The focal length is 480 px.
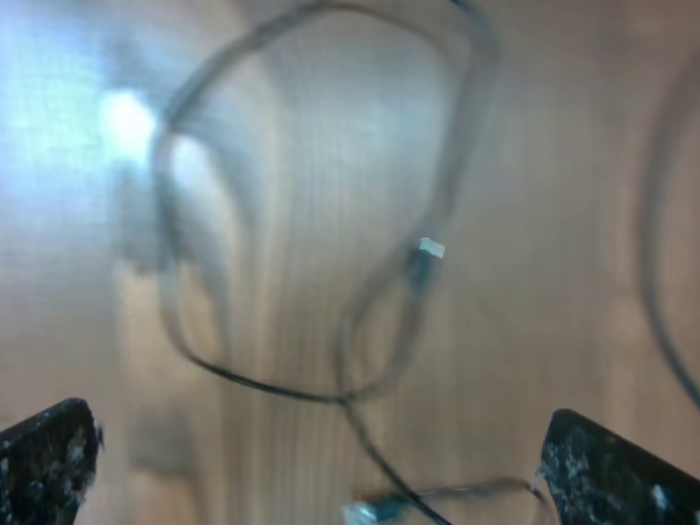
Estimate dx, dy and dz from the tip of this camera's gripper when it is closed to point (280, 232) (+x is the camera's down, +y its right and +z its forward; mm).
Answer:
(-51, -33, 167)

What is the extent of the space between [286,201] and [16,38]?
0.588 feet

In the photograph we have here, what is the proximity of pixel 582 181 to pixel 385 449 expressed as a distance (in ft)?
0.601

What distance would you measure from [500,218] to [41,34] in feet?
0.904

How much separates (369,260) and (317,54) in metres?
0.115

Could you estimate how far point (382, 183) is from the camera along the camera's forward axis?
0.259m

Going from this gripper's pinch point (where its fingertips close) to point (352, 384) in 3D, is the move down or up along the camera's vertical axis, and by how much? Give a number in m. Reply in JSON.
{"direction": "down", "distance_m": 0.035}

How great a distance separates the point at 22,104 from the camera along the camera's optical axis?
258mm

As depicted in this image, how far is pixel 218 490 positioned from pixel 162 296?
0.119 meters

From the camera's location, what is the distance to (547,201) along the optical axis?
0.259m

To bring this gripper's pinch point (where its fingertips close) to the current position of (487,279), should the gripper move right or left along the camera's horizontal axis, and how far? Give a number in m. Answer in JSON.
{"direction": "right", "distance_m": 0.081}

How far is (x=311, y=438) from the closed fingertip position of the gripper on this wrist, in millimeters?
189

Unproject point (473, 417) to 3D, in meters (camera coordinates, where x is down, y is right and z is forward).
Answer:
(0.087, 0.069, 0.268)

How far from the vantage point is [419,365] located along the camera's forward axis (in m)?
0.266

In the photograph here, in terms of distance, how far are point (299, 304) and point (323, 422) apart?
69 millimetres

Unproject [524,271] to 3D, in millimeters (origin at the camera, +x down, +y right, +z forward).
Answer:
(5, 95, 262)

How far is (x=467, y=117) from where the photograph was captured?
25.6 centimetres

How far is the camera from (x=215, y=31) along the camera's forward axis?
254 millimetres

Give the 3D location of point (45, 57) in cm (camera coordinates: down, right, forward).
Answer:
(-11.6, -17.2, 25.6)

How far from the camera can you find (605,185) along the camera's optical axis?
10.18 inches

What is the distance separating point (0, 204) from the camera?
263mm

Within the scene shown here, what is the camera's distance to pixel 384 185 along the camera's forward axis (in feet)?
0.851
